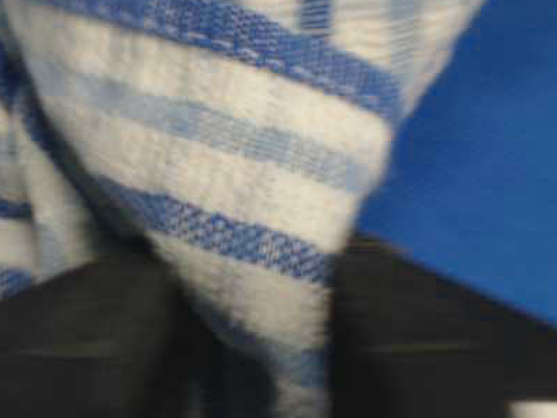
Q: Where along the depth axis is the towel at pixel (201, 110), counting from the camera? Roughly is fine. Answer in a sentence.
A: The towel at pixel (201, 110) has a depth from the camera of 11 centimeters.
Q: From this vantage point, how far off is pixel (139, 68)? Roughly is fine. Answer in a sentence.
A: The depth of pixel (139, 68) is 11 centimeters.
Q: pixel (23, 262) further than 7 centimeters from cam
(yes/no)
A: Yes.
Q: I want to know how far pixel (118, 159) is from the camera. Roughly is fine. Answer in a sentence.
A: The distance between the lens and pixel (118, 159) is 11 centimeters.
